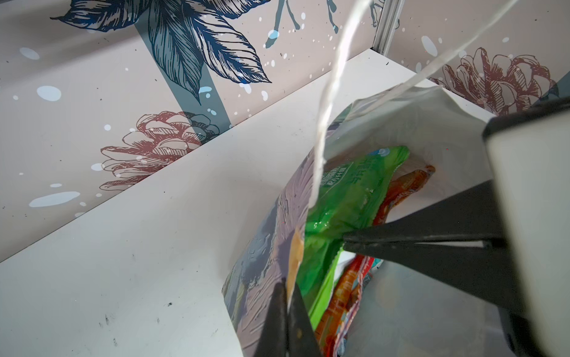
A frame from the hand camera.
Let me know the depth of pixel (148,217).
about 41.5 cm
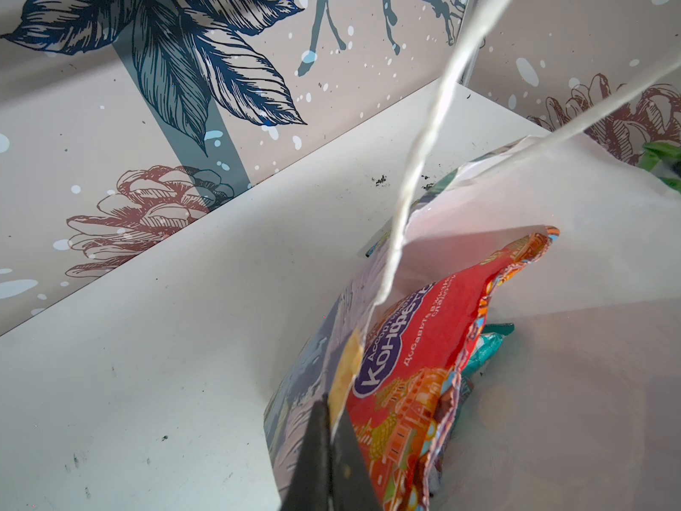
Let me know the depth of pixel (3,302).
about 37.4 cm
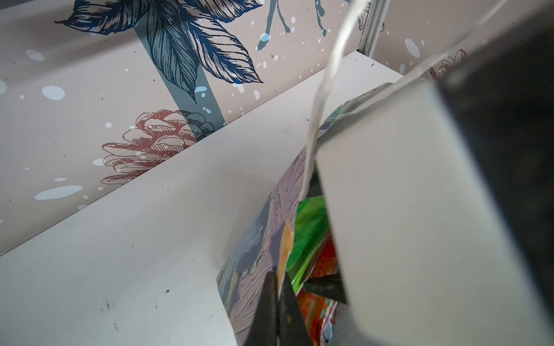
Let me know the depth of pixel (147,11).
about 31.6 cm
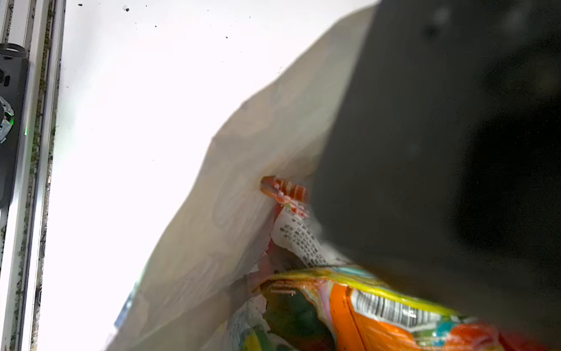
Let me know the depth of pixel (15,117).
about 34.3 cm
